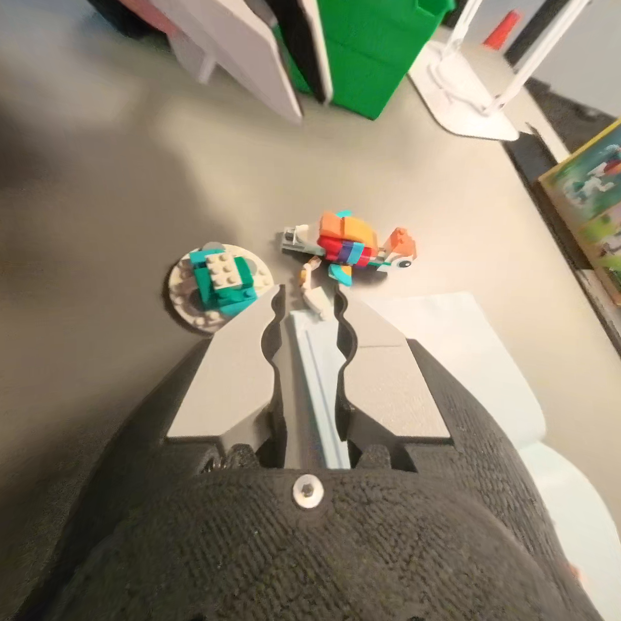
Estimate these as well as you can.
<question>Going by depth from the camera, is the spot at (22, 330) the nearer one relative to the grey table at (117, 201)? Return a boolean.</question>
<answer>True</answer>
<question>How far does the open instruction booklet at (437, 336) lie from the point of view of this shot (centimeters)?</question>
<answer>21 cm.</answer>
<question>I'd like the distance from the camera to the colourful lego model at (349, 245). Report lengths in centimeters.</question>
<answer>18 cm.</answer>
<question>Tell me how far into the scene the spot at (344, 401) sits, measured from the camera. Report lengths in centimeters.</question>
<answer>7 cm.</answer>
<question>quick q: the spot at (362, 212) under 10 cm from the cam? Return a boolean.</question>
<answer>False</answer>
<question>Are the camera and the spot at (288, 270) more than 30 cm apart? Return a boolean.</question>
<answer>False</answer>
